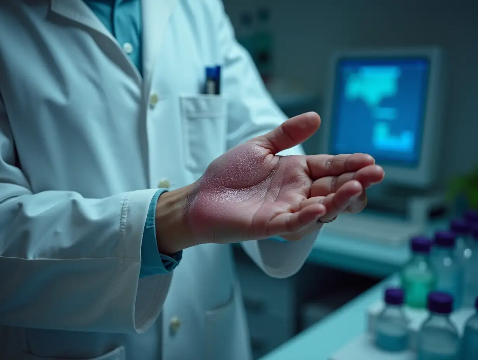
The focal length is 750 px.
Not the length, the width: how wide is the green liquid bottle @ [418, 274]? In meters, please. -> Roughly 0.06 metres.
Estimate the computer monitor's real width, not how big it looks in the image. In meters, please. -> Roughly 0.36 metres.
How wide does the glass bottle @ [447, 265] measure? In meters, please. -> Roughly 0.05 metres.
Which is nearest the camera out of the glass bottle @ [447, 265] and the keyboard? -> The glass bottle.
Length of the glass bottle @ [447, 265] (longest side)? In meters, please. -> Roughly 0.13 metres.
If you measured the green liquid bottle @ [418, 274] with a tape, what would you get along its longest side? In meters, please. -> Roughly 0.11 metres.
